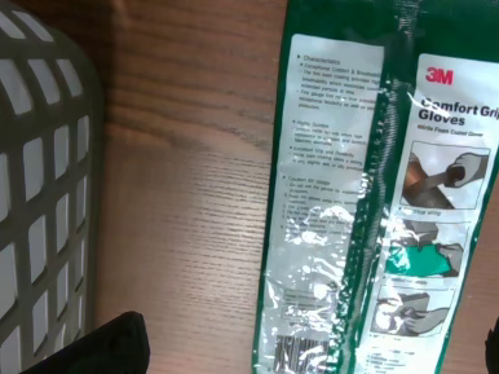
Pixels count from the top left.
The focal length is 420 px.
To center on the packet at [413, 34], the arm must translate right.
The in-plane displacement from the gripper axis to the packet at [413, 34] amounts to 2.1 inches to the right and 1.9 inches up.
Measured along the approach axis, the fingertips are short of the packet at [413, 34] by 6.6 inches.
